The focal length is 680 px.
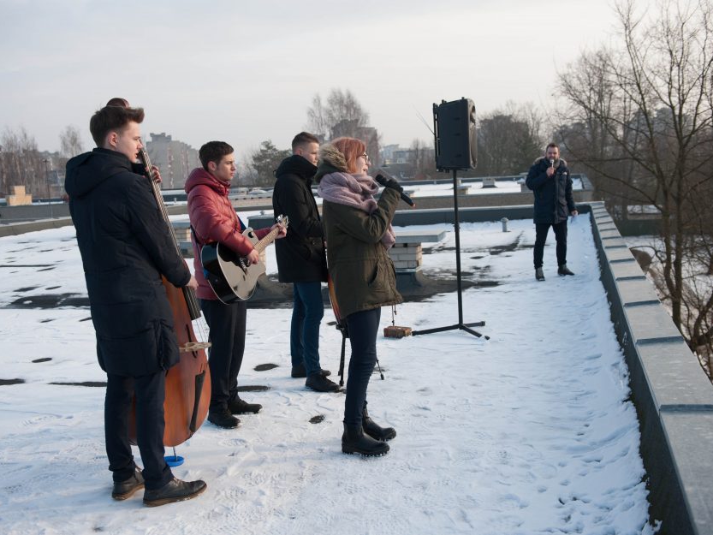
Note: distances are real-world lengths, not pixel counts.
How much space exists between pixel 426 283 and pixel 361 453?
647 centimetres

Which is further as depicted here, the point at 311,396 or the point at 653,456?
the point at 311,396

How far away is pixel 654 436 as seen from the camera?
3.31 m

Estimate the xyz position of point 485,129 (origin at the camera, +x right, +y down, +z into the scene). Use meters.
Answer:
(13.93, -14.86, 73.29)

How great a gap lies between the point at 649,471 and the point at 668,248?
18.4 m

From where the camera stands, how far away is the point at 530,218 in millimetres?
19582

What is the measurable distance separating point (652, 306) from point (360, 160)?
2850 millimetres

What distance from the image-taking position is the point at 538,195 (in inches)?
378

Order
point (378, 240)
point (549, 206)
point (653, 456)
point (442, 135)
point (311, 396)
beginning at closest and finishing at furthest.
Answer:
point (653, 456), point (378, 240), point (311, 396), point (442, 135), point (549, 206)

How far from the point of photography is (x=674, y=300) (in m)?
18.3

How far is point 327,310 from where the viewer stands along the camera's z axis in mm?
8730

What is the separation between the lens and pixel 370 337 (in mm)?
3890

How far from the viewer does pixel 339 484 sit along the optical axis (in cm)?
369

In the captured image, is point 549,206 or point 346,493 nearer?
point 346,493

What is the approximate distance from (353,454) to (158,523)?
1.22 m

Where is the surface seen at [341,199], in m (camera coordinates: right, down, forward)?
(-0.08, -0.38, 3.82)

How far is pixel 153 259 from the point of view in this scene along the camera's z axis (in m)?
3.27

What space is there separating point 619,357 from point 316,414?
2.47 metres

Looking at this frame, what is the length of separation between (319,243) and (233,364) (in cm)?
120

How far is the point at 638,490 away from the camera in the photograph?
3.32m

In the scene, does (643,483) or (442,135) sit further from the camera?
(442,135)

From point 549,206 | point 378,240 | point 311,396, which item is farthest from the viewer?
point 549,206

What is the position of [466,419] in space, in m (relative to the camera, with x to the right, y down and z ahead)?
(0.73, 1.02, 4.56)
